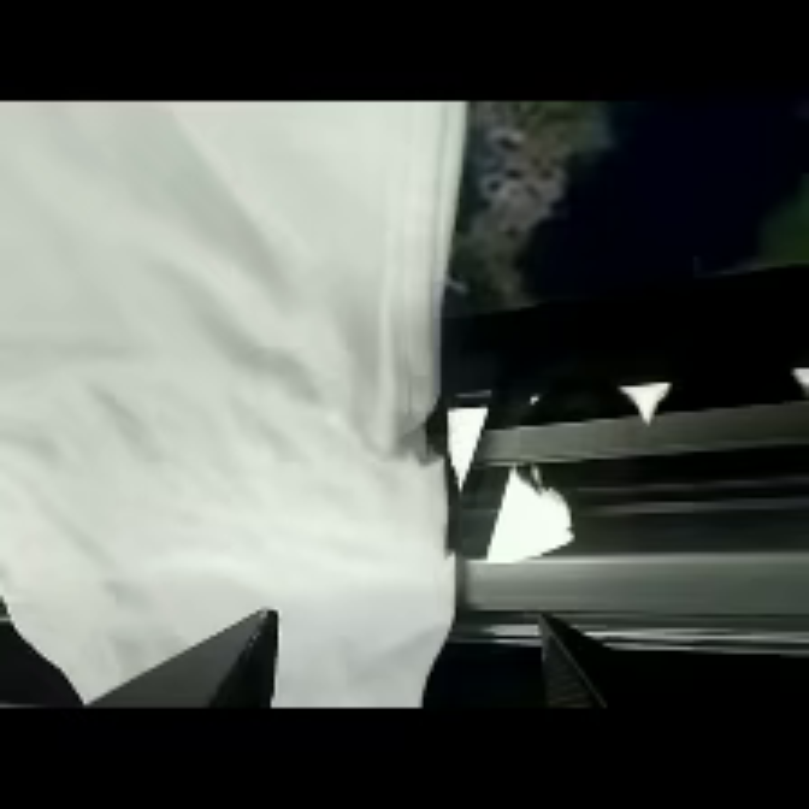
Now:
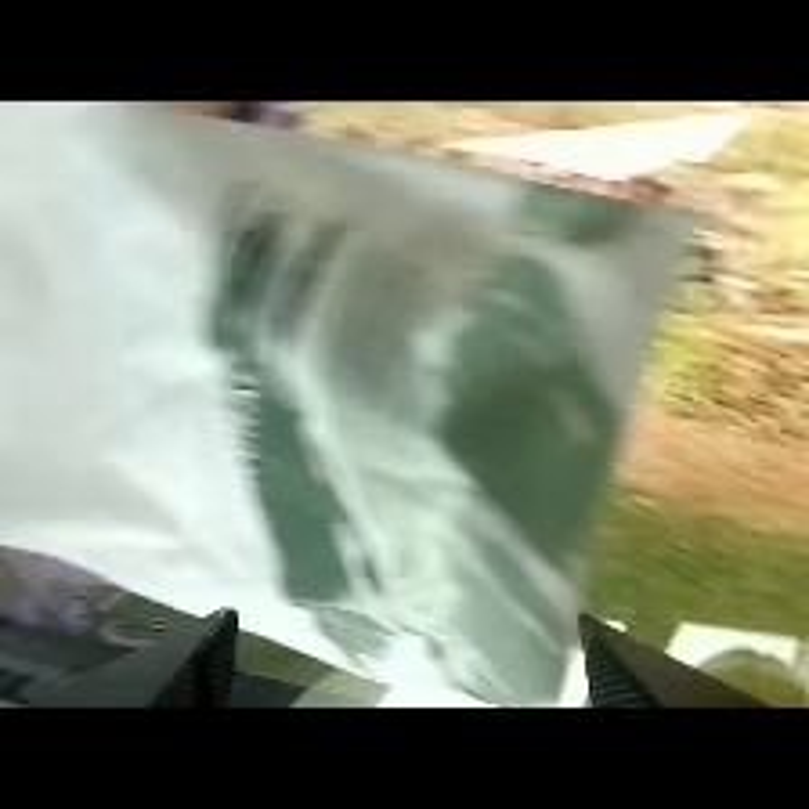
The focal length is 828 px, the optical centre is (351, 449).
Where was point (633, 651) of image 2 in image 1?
on the gripper
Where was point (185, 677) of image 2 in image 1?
on the gripper
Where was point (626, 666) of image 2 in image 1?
on the gripper
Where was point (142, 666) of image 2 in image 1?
on the gripper
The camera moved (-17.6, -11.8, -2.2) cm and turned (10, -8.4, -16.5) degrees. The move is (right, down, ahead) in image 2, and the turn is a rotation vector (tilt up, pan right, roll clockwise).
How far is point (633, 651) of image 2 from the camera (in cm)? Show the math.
In image 1: it moves with the camera, so can't triangulate
Depth ≈ 13.6 cm
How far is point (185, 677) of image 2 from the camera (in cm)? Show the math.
In image 1: it moves with the camera, so can't triangulate
Depth ≈ 13.6 cm
